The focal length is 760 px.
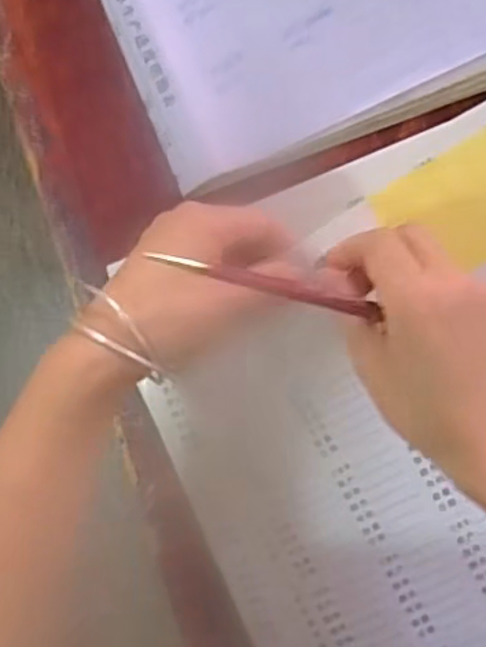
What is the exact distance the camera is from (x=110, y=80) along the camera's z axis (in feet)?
1.502

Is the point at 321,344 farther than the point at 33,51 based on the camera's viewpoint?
No

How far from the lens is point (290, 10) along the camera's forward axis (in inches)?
16.51

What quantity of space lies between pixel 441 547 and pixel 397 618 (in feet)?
0.158

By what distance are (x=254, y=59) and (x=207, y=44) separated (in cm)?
2.8

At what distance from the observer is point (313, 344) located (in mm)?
419

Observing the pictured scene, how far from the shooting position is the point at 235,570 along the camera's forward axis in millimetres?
466

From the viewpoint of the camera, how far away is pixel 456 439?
0.329m

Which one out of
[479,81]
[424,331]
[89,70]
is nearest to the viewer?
[424,331]

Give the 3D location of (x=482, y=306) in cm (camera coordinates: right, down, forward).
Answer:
(10.2, -0.8, 32.2)

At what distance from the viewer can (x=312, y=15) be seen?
0.418 meters

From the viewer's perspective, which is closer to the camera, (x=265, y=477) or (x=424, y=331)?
(x=424, y=331)

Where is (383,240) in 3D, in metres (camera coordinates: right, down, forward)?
(0.067, -0.040, 0.358)

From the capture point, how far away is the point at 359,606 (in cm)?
45.0

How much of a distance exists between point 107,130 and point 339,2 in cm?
15.6

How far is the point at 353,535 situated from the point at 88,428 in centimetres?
18.8

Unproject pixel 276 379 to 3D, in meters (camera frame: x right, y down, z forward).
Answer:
(0.019, 0.030, 0.426)

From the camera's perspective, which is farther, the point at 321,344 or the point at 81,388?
the point at 321,344

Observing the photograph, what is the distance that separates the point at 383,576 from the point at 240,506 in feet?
0.301

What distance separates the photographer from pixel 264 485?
0.447 m

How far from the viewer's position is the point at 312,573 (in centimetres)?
45.3

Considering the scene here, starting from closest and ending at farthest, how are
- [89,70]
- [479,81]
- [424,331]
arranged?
[424,331] < [479,81] < [89,70]

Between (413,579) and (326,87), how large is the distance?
28.7cm
